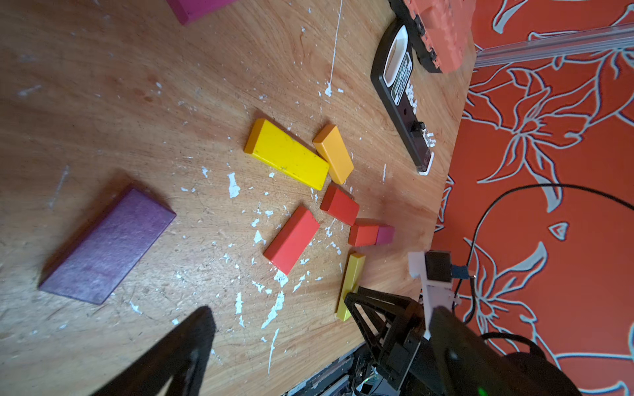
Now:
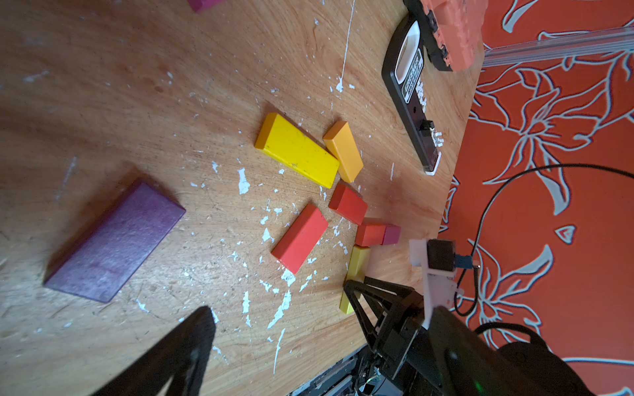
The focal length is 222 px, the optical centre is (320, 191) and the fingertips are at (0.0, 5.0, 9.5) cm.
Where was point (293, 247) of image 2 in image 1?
[284, 248]
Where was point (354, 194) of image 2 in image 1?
[346, 195]
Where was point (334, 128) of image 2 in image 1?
[323, 132]
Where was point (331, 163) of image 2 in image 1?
[321, 166]
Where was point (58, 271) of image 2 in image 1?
[52, 274]
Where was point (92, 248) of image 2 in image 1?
[85, 252]
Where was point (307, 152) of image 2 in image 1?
[296, 156]
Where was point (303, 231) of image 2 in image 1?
[294, 232]
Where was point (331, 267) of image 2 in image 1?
[324, 267]
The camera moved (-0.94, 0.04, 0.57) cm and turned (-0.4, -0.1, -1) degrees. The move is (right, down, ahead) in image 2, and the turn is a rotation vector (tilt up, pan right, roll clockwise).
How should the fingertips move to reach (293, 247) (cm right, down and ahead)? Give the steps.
Same point in image 1: (284, 248)
Lens distortion: small, but non-square pixels can throw off triangulation
Depth by eye ~ 21.2 cm
Right of the camera ~ -2.6 cm
Down from the camera ~ 5.0 cm
Offset = (right, down, depth) - fingertips = (-2.6, 5.0, 21.2) - (0.0, 5.0, 9.5) = (-2.6, 0.0, 11.7) cm
Would closing now pinch that exact spot? no
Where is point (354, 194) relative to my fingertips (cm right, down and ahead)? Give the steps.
Same point in image 1: (346, 195)
Lens distortion: small
Corrected for the turn = (346, 195) rotated by (0.4, 0.1, 1) degrees = (346, 194)
Shift in x = 346 - 354 = -8 px, too small to triangulate
Depth by eye ~ 26.8 cm
Right of the camera = (x - centre x) * depth / focal length = (354 - 320) * 26.8 / 222 = 4.1 cm
Down from the camera = (y - centre y) * depth / focal length = (194 - 191) * 26.8 / 222 = 0.4 cm
Offset = (right, down, depth) - fingertips = (4.1, 0.4, 26.8) - (0.0, 5.0, 9.5) = (4.1, -4.6, 17.3) cm
Would closing now pinch that exact spot? no
